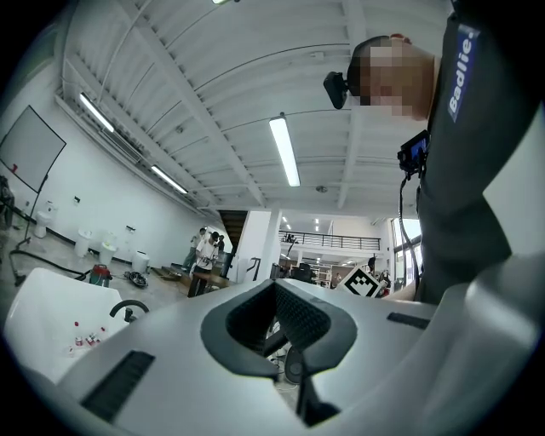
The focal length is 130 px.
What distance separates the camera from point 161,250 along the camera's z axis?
367.0cm

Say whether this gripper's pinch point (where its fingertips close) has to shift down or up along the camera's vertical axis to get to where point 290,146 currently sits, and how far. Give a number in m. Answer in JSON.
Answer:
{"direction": "up", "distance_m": 0.975}

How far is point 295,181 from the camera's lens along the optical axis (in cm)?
214.6

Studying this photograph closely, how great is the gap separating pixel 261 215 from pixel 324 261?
4.009 meters

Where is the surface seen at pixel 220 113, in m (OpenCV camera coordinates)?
(-0.783, -1.535, 1.501)

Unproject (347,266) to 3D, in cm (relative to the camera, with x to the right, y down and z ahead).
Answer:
(369.4, 240.5, 563.3)

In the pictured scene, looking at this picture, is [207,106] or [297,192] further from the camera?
[297,192]

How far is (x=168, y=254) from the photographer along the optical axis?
154.53 inches

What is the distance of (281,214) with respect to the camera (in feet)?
11.321

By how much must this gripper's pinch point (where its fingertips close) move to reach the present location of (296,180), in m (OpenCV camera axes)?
(0.387, -0.692, 1.990)

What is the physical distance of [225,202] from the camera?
4.080 meters

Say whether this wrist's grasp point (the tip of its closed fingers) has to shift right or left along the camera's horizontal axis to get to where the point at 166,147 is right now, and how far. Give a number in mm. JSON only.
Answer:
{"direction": "left", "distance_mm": 2449}

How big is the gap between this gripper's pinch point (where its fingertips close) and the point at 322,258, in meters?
6.600

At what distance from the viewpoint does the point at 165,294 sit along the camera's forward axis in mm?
2143

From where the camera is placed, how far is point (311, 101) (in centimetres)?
119.5

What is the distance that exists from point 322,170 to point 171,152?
10.997ft

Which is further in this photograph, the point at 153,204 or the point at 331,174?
the point at 153,204

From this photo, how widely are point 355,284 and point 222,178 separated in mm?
3386

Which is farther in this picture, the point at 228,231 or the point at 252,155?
the point at 228,231

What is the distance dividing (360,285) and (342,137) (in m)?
2.019

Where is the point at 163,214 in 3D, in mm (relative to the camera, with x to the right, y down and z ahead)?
(-3905, -129, 3726)

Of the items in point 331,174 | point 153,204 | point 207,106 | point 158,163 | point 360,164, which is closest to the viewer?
point 207,106

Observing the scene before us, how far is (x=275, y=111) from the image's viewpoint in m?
1.400

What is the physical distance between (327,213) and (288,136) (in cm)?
219.3

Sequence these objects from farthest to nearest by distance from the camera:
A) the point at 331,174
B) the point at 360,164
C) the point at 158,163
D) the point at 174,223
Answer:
the point at 174,223 → the point at 158,163 → the point at 331,174 → the point at 360,164

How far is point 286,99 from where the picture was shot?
4.029 feet

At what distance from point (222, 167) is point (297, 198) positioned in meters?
1.982
